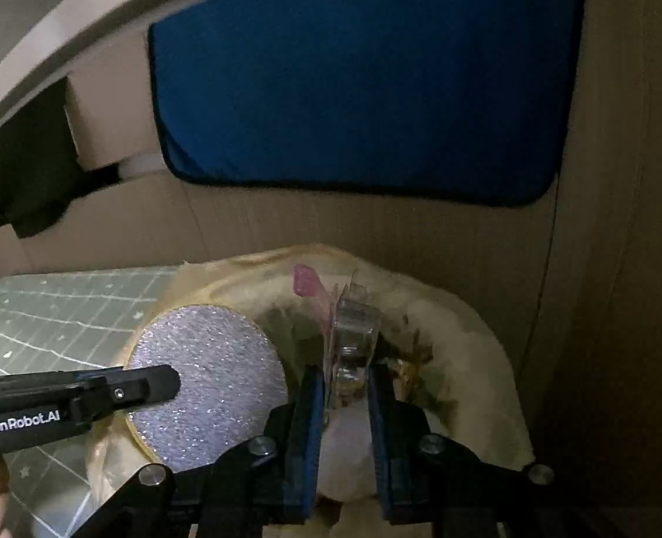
[request] depth from camera for the bag at (471, 347)
[reply] Approximately 20.0 cm.
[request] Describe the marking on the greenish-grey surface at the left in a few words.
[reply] A grid of white lines
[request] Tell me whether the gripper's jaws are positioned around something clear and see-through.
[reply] Yes, they are.
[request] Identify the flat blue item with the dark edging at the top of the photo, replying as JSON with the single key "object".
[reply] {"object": "cloth"}
